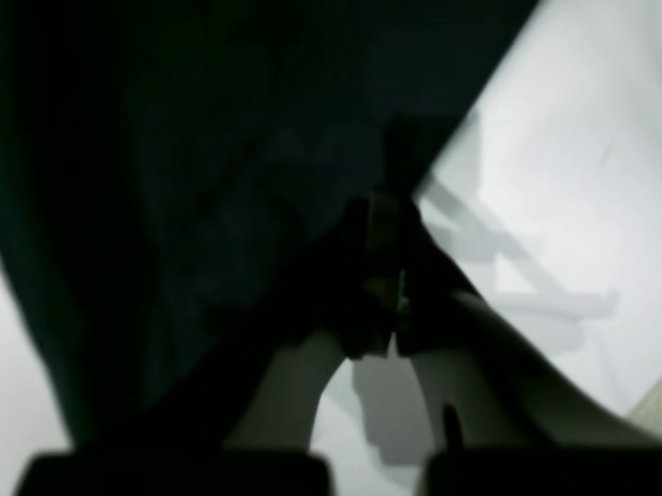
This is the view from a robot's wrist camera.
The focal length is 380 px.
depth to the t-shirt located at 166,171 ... 17cm
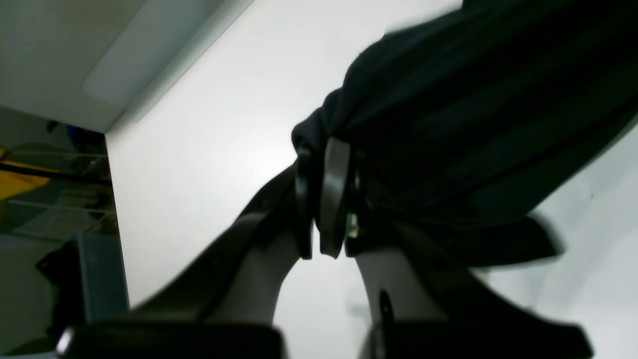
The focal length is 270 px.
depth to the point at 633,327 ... 21cm
